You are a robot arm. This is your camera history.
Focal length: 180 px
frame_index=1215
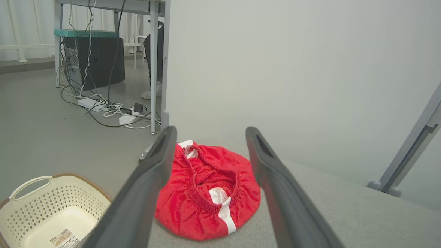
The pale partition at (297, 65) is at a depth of sixty-six centimetres.
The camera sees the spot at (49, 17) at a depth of two hundred thirty-nine centimetres.
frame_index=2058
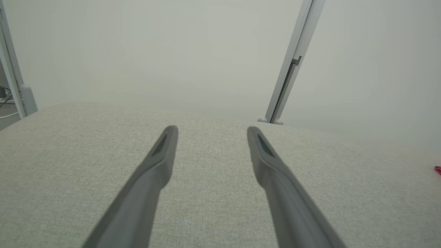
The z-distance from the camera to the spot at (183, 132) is thirty-six centimetres.
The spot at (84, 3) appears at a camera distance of fifty-six centimetres.
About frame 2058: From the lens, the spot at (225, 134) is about thirty-seven centimetres away.
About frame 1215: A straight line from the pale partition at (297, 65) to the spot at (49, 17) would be three hundred forty-five centimetres long.
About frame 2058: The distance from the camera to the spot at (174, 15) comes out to fifty-eight centimetres.
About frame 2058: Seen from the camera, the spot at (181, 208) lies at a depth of twenty-two centimetres.
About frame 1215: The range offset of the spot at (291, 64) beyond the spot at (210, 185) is thirty-one centimetres.
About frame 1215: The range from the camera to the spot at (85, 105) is one hundred forty-seven centimetres.
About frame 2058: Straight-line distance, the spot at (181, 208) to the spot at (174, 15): fifty-nine centimetres.
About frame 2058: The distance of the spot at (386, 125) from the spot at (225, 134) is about eighty-three centimetres.
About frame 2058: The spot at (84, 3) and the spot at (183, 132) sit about fifty-eight centimetres from each other.
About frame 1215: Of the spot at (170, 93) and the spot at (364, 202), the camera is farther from the spot at (170, 93).
